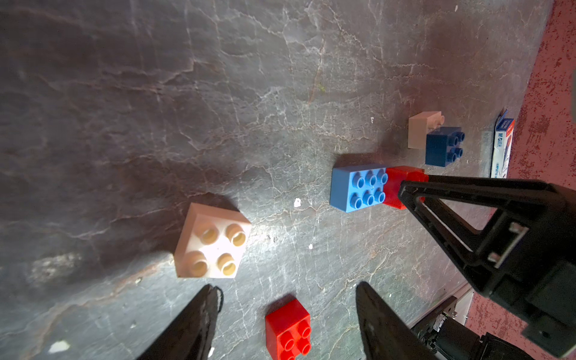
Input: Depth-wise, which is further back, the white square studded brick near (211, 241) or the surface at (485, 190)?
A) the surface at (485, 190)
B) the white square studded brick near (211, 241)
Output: A
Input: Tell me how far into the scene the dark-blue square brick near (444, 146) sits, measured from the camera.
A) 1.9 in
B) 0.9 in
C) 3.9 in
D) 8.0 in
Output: D
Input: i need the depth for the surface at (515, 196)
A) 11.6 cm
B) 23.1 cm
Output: A
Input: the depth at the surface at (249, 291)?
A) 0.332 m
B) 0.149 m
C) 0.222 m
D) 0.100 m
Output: B
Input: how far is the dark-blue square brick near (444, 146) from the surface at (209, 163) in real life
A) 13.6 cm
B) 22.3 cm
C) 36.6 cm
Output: B
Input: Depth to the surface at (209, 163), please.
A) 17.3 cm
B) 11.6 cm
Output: B
